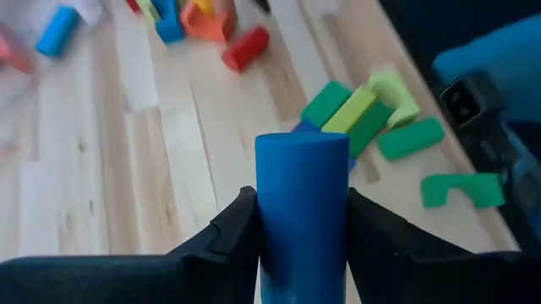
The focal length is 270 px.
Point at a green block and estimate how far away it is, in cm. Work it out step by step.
Position in the image: (325, 104)
Edge pixels: (316, 96), (334, 112)
Size in pixels = sqrt((334 - 316)^2 + (112 - 96)^2) = 24 px
True size: about 2.8 cm
Depth = focal length * true size / size in pixels = 270 * 2.8 / 24 = 31.5 cm
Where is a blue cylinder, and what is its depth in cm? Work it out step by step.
Position in the image: (301, 159)
Edge pixels: (262, 218), (346, 218)
Size in pixels = 346 - 262 = 84 px
True size: about 2.7 cm
Depth = focal length * true size / size in pixels = 270 * 2.7 / 84 = 8.7 cm
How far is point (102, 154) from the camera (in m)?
0.325
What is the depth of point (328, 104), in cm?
31.2
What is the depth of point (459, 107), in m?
0.283
